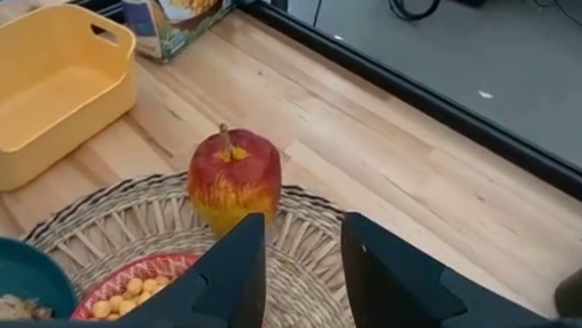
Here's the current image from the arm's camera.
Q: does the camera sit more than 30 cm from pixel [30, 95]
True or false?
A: True
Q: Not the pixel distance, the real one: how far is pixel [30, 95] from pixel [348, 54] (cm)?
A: Close to 37.5 cm.
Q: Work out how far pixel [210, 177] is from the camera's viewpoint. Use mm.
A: It's 311 mm away.
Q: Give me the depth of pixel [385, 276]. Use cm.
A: 7.7 cm.
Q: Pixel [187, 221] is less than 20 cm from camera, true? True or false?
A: False
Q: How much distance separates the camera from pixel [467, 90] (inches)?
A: Its depth is about 74.1 in.
